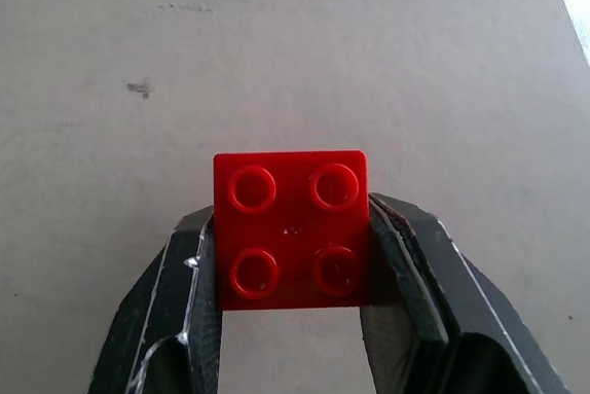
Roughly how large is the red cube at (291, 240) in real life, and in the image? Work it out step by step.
Real size ≈ 3.0 cm
Edge pixels: (290, 151), (293, 307)
Apparent size = sqrt((293 - 290)^2 + (307 - 151)^2) = 156 px
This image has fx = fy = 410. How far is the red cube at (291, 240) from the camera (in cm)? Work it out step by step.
Distance from the camera = focal length * real size / apparent size = 410 * 3.0 / 156 = 7.9 cm
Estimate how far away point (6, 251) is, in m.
0.121
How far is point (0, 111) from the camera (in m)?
0.134
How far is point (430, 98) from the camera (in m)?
0.149
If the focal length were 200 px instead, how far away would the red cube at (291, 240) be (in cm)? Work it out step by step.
Distance from the camera = focal length * real size / apparent size = 200 * 3.0 / 156 = 3.8 cm
